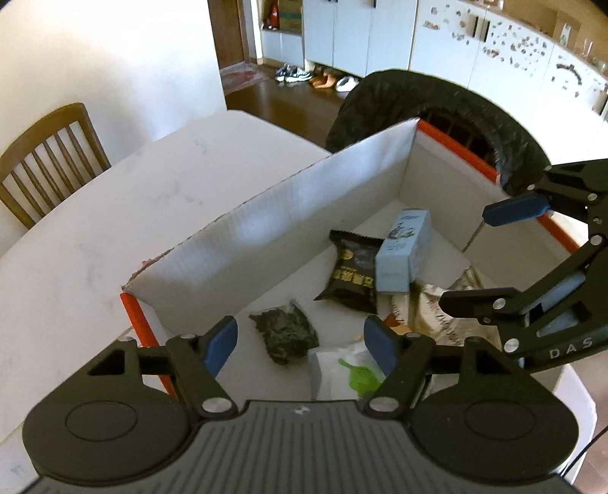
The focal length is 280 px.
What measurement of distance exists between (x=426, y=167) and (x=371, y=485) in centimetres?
27.7

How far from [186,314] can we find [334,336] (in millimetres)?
123

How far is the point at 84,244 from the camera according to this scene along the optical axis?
0.300m

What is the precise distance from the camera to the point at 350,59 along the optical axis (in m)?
1.768

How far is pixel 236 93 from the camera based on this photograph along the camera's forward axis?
208.5 cm

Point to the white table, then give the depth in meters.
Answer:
[114, 213], 0.326 meters

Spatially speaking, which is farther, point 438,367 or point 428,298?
point 428,298

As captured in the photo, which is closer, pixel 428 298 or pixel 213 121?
pixel 428 298

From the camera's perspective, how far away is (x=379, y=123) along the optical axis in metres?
0.553

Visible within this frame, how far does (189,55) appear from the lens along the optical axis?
0.841m

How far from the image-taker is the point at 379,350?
0.111 meters

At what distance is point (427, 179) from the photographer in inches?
10.39

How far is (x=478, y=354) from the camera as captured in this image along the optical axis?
0.078m

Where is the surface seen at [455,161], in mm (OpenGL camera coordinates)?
(139, 83, -221)

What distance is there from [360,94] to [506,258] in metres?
0.490

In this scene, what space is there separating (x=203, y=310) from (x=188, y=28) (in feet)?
3.596

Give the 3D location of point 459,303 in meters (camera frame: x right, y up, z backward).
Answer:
(0.088, -0.027, -0.140)
